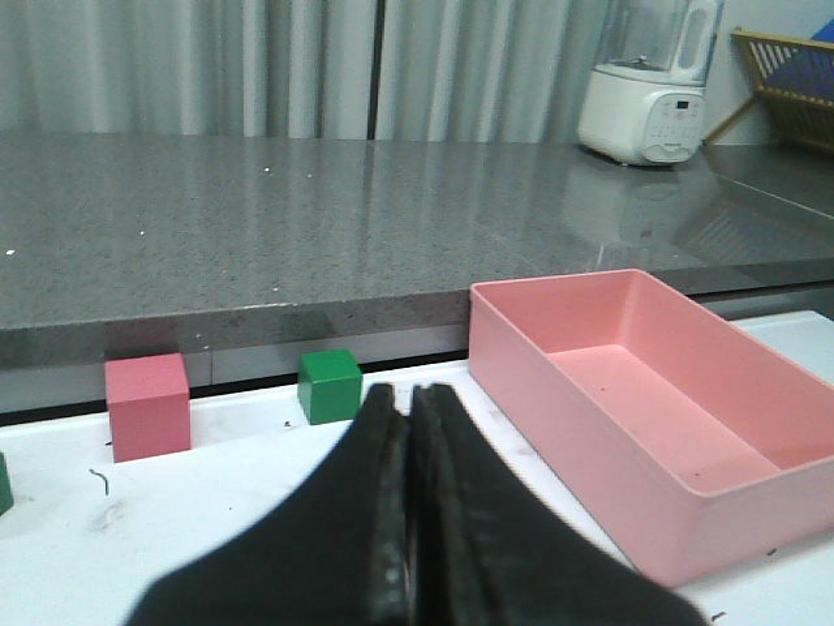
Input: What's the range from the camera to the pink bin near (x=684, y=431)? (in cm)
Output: 64.8 centimeters.
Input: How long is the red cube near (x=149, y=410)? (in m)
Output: 0.081 meters.
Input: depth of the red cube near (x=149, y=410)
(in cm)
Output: 50.8 centimeters.
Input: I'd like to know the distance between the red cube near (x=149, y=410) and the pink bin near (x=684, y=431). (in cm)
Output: 50.3 centimeters.
